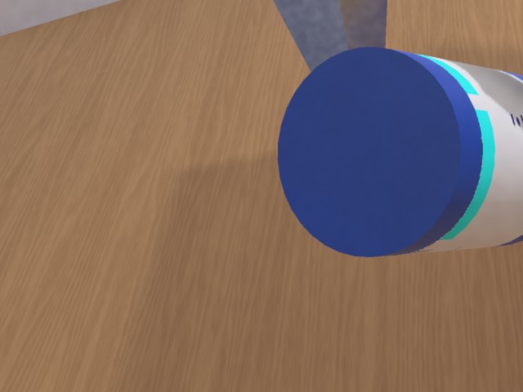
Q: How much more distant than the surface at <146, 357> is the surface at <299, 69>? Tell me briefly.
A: Roughly 2.7ft.
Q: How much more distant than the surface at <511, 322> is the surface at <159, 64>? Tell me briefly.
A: Roughly 4.1ft.
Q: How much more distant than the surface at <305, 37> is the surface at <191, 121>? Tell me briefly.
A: Roughly 8.1ft.
